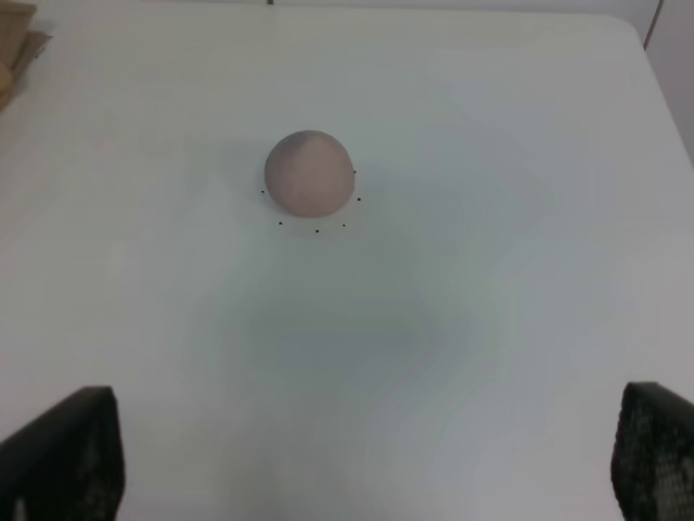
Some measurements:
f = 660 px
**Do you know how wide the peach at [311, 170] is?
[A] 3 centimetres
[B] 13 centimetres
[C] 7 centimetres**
[C] 7 centimetres

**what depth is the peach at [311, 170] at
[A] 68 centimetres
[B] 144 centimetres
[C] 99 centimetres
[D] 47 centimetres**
[D] 47 centimetres

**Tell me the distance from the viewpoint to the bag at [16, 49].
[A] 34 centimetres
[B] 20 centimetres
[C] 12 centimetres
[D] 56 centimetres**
[D] 56 centimetres

